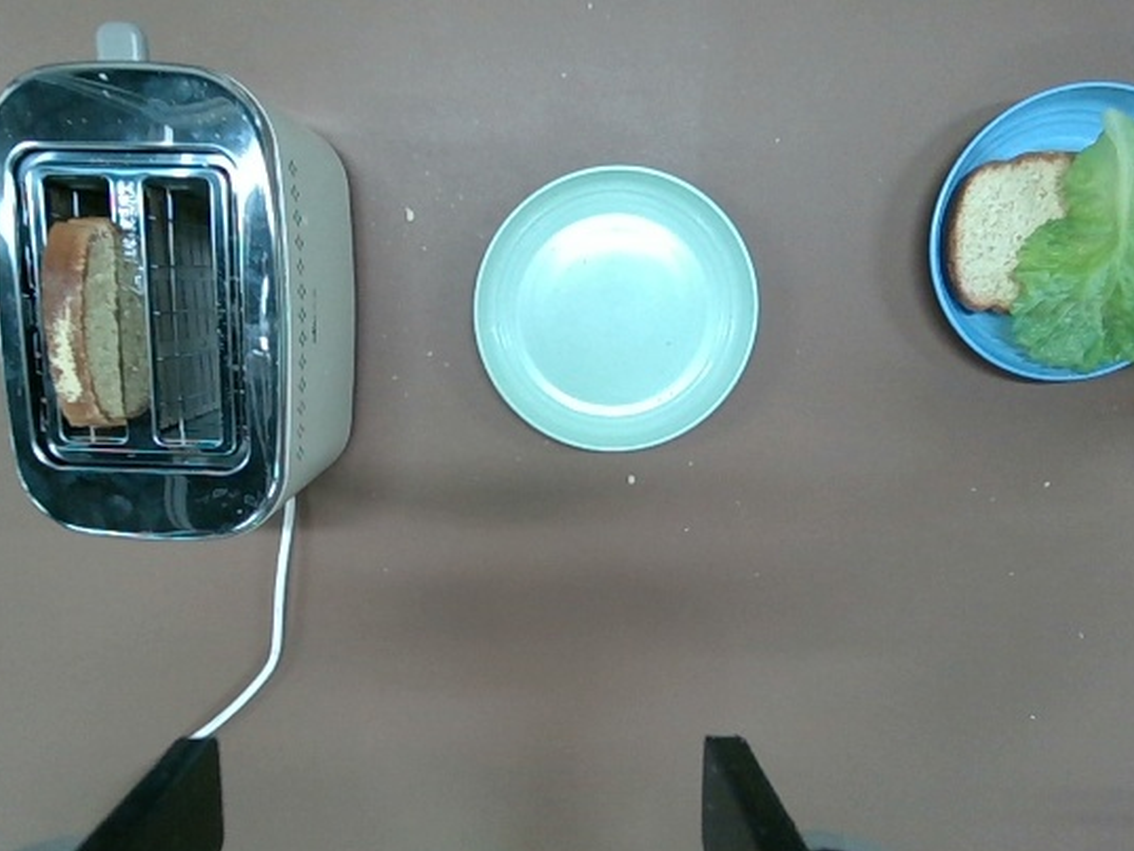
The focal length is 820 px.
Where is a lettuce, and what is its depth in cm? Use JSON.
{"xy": [1097, 266], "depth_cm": 53.8}
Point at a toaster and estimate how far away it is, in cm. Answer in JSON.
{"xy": [226, 199], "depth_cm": 41.0}
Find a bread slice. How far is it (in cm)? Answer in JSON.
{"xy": [95, 329], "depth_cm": 39.2}
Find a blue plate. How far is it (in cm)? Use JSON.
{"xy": [1061, 119], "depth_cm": 55.4}
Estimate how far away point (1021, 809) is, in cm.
66.6
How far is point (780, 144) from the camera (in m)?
0.57
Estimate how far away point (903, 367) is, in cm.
59.9
